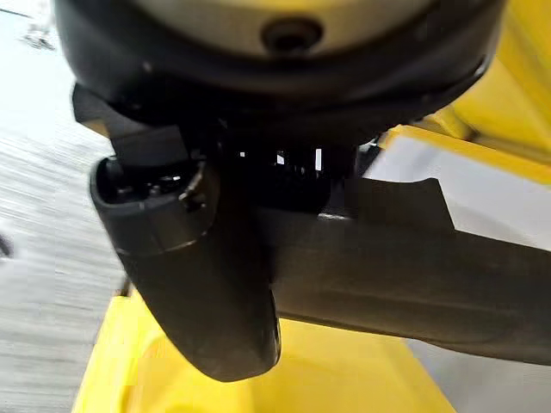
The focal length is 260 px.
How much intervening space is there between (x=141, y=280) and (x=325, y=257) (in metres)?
0.06

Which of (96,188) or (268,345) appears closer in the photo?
(96,188)

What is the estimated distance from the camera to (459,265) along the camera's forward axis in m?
0.10

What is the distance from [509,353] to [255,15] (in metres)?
0.16

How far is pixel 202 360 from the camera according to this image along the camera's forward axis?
92mm

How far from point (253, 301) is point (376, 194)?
6.1 cm

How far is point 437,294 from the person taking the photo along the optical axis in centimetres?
10.0

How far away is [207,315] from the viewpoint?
7.8 cm

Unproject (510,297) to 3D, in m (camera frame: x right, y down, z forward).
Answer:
(0.097, 0.033, 0.105)

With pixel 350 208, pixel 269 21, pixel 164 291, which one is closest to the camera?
pixel 269 21

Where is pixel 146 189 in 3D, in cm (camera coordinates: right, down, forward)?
(-3.0, -0.6, 6.1)

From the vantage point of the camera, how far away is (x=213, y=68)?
53mm

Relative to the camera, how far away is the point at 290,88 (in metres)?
0.06

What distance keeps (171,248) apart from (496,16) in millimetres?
88

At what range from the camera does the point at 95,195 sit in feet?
0.20

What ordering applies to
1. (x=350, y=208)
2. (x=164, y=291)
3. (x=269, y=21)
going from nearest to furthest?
(x=269, y=21) → (x=164, y=291) → (x=350, y=208)

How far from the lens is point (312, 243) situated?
8.8 cm

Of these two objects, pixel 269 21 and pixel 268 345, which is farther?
pixel 268 345

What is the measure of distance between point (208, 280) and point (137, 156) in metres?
0.04

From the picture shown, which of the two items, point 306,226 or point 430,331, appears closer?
point 306,226

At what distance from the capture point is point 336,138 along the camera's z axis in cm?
7.1

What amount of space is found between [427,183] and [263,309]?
0.09m

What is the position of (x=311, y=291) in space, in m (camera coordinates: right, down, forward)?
(0.014, 0.028, 0.096)
